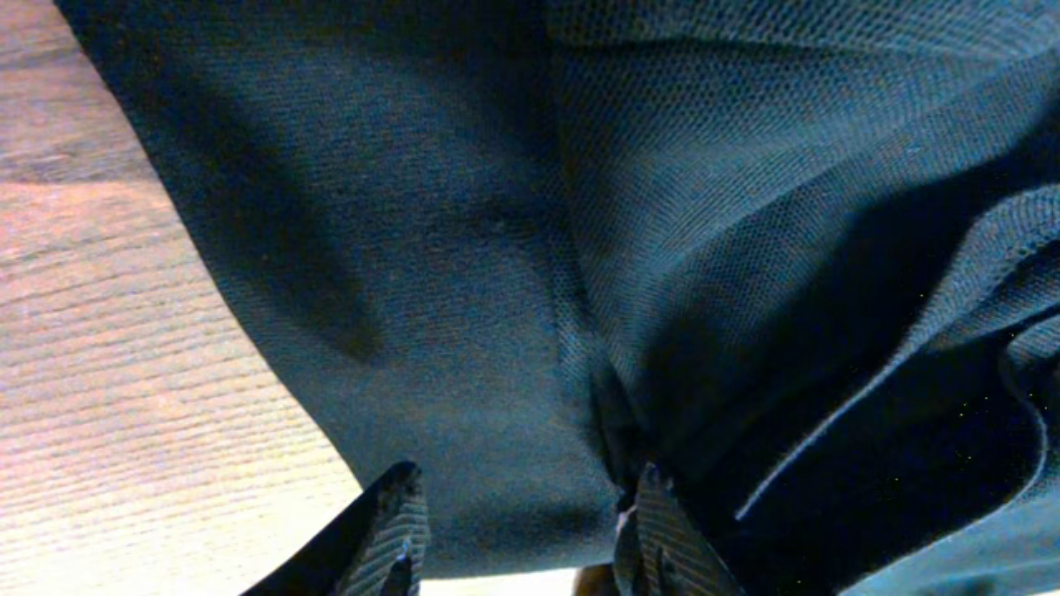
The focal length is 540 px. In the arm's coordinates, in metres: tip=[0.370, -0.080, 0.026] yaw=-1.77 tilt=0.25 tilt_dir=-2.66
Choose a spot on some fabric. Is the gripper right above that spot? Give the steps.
Fabric: at (608, 234)
Where the gripper would land: (508, 367)
Error right in the image ≈ 0.020 m
Error up in the image ≈ 0.035 m
Image right, in the arm's axes = (cos(yaw), sin(yaw)) = (cos(-1.77), sin(-1.77)) = (-0.198, -0.980)
Image up, in the arm's axes = (-sin(yaw), cos(yaw)) = (0.980, -0.198)
Move = error right · image right + error up · image up = 0.020 · (-0.198, -0.980) + 0.035 · (0.980, -0.198) = (0.030, -0.027) m
New position = tip + move = (0.370, -0.080) + (0.030, -0.027) = (0.400, -0.107) m
Distance to move = √(0.030² + (-0.027)²) = 0.040 m
Lined up (within 0.02 m)? 0.040 ≥ 0.02, so no
